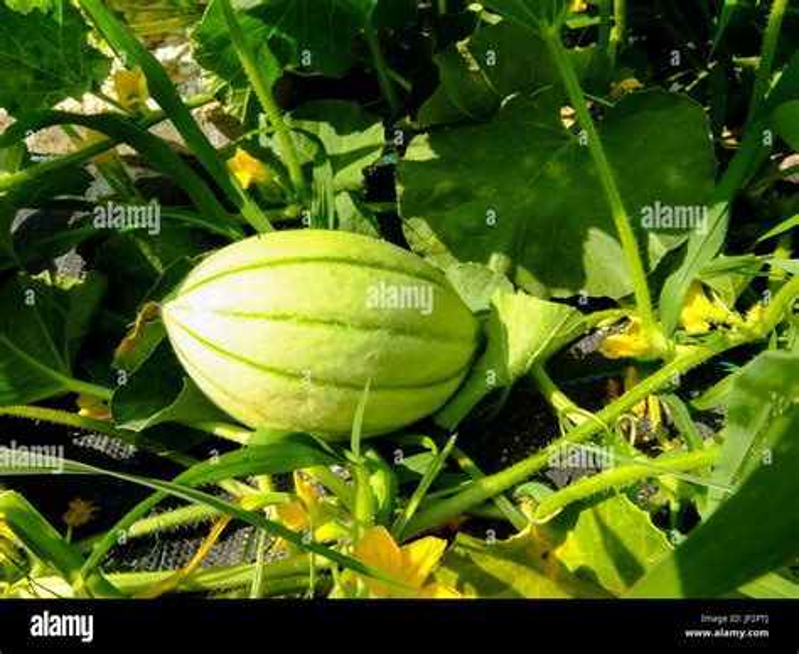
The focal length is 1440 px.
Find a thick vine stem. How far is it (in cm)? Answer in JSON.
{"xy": [609, 194], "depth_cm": 74.7}
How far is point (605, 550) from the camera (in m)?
0.71
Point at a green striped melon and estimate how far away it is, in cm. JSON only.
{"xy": [321, 331], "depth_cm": 71.9}
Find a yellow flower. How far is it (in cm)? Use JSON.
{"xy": [402, 565], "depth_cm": 67.9}
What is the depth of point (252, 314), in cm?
71.9
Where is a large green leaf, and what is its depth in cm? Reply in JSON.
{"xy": [553, 191], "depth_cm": 81.9}
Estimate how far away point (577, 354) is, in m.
0.86
